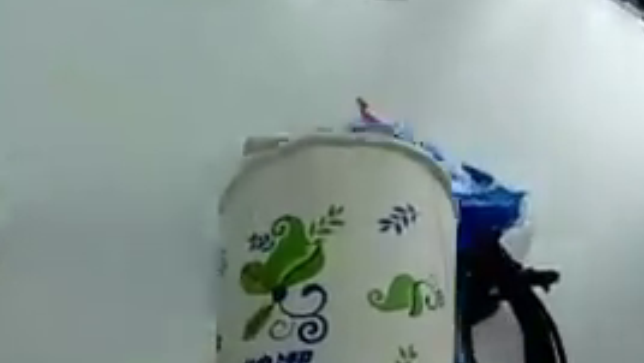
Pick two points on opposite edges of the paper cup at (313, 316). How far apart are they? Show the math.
Actual size ~ 5.3 cm
Opposite edges: (219, 316), (455, 316)
Size in the image = 455 - 219 = 236 px
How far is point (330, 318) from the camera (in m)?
0.096
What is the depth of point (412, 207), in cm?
11.4
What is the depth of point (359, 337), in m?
0.094
